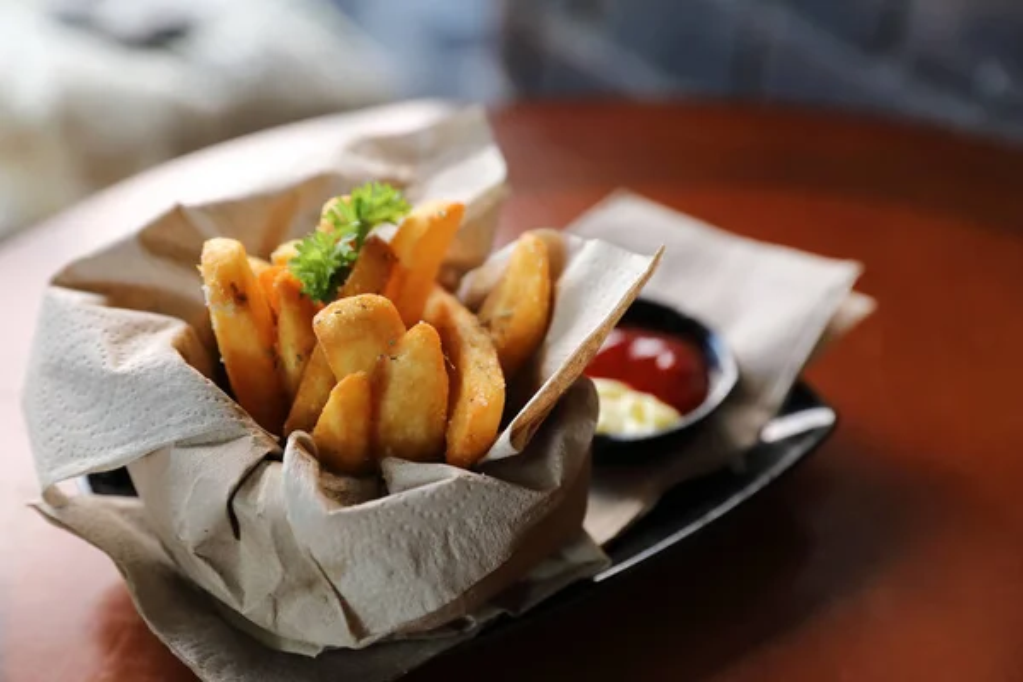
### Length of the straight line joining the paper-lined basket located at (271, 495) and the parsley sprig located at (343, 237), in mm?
Roughly 83 mm

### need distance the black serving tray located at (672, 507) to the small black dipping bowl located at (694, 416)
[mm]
Roughly 28 mm

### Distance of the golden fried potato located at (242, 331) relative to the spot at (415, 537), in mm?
Roughly 77 mm

